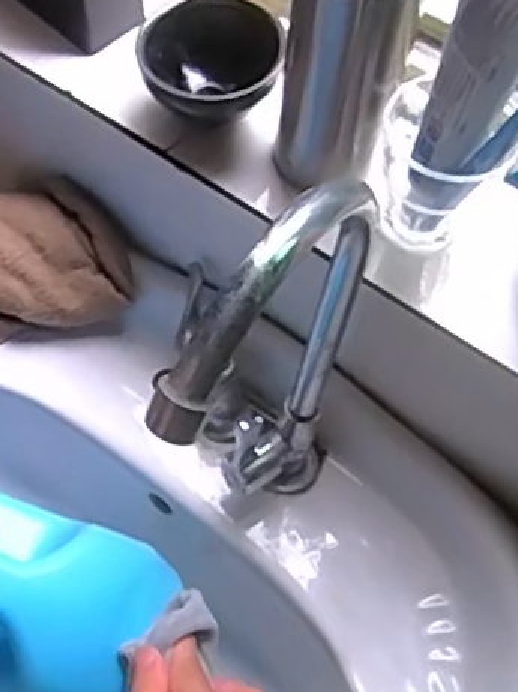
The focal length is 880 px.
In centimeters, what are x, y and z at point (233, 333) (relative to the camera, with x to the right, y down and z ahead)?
(-1.0, -0.4, 32.6)

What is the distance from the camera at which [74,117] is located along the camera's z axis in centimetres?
160.2

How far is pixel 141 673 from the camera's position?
45.5cm

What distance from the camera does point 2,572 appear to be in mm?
452

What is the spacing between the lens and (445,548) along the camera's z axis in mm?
590

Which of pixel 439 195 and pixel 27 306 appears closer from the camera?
pixel 439 195

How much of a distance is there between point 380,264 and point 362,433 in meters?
0.14

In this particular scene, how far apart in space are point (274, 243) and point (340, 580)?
0.35m

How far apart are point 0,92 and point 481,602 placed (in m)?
1.31

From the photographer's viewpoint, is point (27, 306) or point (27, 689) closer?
point (27, 689)

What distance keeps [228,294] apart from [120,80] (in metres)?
0.32

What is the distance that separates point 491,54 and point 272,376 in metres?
0.26

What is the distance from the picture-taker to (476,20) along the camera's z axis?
40.6cm

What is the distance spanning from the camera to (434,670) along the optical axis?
1.841 feet

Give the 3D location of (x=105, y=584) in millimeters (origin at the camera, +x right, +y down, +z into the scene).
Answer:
(-85, 133, 478)

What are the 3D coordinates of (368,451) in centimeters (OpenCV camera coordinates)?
(7.6, 7.5, 62.7)

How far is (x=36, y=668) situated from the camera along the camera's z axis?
0.46 meters

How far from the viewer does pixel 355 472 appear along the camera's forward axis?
630 millimetres

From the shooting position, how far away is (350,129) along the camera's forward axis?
1.662 ft

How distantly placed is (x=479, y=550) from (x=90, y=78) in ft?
1.31

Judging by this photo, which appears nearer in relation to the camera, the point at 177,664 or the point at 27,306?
the point at 177,664
